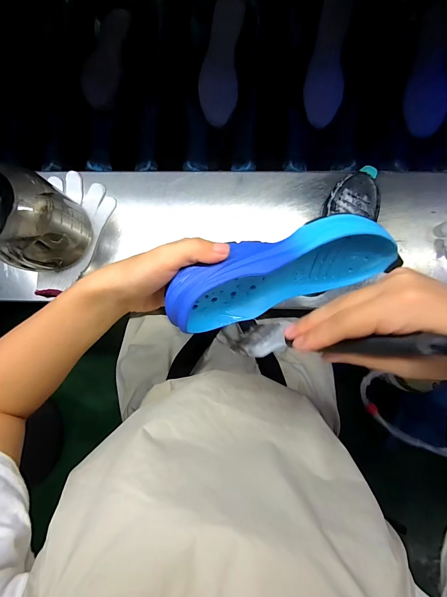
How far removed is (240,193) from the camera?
540 mm

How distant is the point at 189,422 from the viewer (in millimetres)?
284

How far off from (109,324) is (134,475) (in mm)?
126

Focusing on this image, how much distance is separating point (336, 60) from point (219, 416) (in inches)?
25.30

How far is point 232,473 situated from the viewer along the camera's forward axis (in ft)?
0.779

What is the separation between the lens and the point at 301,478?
0.260 meters

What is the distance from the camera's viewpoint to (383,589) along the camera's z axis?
183mm

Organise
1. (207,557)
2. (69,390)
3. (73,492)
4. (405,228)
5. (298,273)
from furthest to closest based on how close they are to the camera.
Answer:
(69,390)
(405,228)
(298,273)
(73,492)
(207,557)

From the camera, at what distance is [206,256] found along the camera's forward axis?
0.232 metres

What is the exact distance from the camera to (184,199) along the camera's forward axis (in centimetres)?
54.5

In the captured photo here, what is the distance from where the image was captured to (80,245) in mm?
518

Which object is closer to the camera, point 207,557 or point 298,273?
point 207,557

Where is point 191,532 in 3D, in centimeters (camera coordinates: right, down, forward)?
(-1.8, 13.0, 17.6)

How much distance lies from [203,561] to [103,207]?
20.56 inches

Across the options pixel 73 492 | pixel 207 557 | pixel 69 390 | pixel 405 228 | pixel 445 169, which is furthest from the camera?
pixel 69 390

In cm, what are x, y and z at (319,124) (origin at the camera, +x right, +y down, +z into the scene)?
(18.4, -33.3, 58.6)

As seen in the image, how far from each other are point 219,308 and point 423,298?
0.526 feet

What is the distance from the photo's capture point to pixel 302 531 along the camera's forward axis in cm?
20.0

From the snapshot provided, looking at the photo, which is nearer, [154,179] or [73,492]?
[73,492]

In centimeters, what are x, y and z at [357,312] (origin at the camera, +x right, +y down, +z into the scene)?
(8.1, 0.8, 19.0)

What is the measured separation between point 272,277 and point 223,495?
17.9 centimetres

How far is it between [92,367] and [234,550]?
128.8cm

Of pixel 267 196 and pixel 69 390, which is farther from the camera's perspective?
pixel 69 390
